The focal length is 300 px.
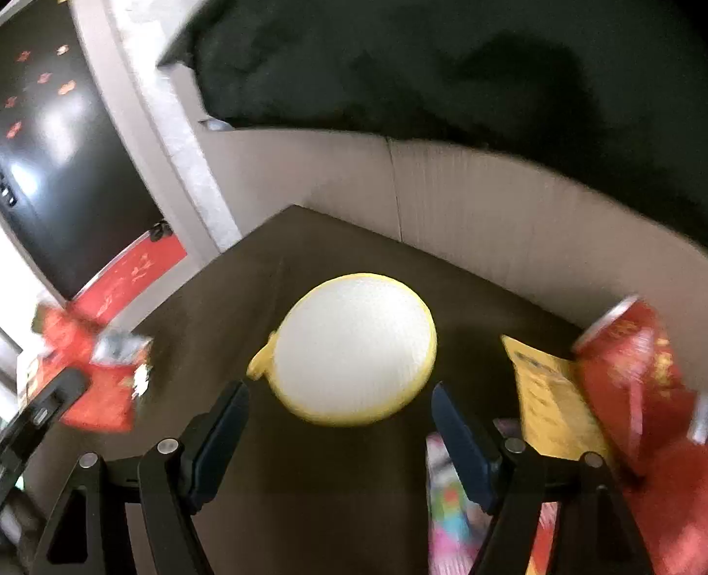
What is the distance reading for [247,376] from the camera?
191 mm

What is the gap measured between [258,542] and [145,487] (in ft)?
0.36

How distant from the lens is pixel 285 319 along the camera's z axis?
0.20 meters

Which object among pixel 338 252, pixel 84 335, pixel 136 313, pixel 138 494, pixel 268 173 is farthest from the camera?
pixel 136 313

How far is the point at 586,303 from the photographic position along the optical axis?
5.96 inches

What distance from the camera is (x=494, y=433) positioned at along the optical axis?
0.07 metres

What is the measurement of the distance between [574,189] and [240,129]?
39.3 cm

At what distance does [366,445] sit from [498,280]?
5.80 inches

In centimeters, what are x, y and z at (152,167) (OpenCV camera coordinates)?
(-39.1, -24.4, 46.0)

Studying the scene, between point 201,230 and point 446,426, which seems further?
point 201,230

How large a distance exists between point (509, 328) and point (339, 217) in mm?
210

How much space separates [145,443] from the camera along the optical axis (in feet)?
0.53

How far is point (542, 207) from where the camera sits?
145mm

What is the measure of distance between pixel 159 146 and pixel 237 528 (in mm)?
618

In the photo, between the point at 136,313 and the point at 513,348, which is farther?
the point at 136,313

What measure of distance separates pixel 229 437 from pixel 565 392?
0.15m

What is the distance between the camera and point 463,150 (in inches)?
6.45

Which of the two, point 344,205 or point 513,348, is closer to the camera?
point 513,348

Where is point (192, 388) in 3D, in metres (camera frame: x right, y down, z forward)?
(-0.120, 0.075, 0.192)

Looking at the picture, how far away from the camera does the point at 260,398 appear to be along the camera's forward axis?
0.584ft

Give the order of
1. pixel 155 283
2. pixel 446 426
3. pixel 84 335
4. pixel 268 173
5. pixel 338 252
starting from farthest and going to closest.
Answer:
pixel 155 283 → pixel 268 173 → pixel 338 252 → pixel 84 335 → pixel 446 426

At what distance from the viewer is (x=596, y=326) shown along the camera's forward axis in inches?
4.43

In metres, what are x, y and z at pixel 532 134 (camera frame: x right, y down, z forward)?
(0.088, -0.076, 0.115)
